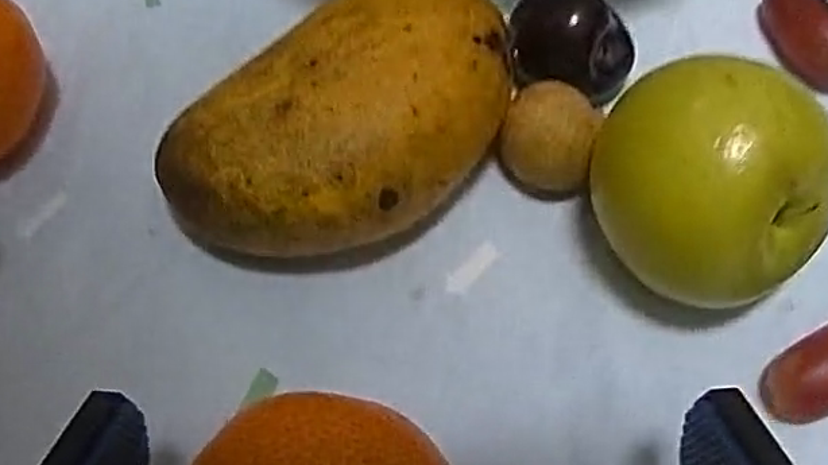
### For the apple at <719, 162>, the stationary target, which direction must the mango at <351, 126> be moved horizontally in the image?
Right.

### Is the mango at <351, 126> thinner than 2 cm across? Answer yes or no.
No.

